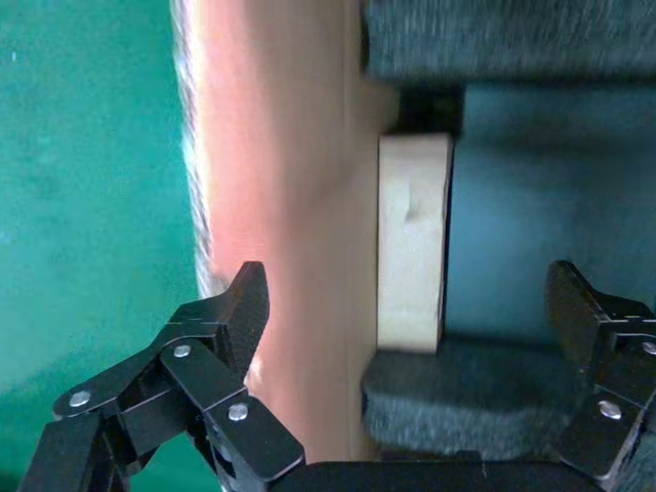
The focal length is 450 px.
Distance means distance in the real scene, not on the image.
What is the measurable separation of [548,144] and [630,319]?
24.2 cm

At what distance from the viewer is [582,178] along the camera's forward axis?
31.7 cm

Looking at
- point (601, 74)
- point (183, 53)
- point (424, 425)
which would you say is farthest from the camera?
point (424, 425)

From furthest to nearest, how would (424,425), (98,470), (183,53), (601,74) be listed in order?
(424,425) → (601,74) → (183,53) → (98,470)

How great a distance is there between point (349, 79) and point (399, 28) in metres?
0.042

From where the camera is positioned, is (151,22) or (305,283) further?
(151,22)

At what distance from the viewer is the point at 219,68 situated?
15.0cm

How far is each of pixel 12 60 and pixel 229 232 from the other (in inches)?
14.95

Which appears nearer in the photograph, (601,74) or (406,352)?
(601,74)

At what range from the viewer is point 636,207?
0.309m

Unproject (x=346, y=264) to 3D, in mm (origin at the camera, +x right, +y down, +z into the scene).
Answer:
(13, 13, 300)

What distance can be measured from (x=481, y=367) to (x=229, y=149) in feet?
0.924

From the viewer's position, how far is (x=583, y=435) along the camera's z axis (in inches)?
2.90

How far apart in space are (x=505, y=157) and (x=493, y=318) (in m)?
0.137

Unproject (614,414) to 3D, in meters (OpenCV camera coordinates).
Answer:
(0.053, 0.031, 0.077)

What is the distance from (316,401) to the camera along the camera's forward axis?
0.264 m

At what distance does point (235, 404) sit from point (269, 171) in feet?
0.385

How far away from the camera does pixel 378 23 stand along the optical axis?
26.7cm

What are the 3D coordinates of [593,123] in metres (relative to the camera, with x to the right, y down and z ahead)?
(0.190, -0.088, 0.301)

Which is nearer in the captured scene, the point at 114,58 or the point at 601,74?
the point at 601,74

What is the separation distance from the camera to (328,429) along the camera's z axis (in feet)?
0.944

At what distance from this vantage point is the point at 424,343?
373 mm

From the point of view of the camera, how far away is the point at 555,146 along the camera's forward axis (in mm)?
317
